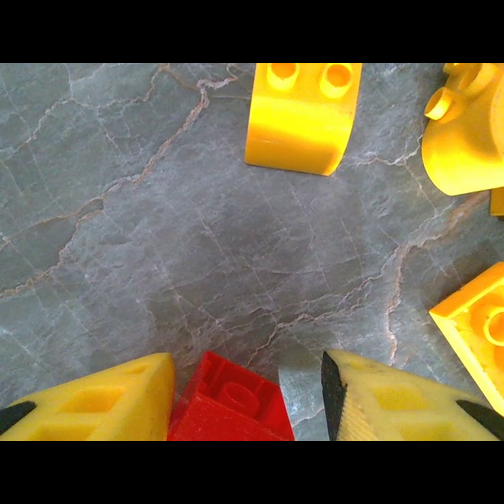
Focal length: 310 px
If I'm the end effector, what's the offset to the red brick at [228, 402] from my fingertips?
left 0.01 m, down 0.00 m and back 0.01 m
